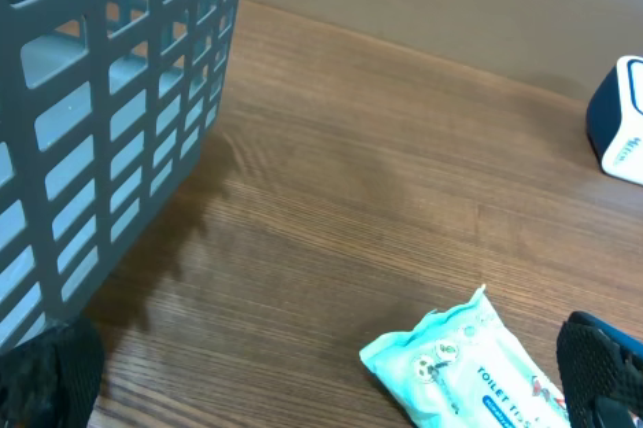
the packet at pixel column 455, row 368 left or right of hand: right
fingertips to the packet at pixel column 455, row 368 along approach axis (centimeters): 8.8
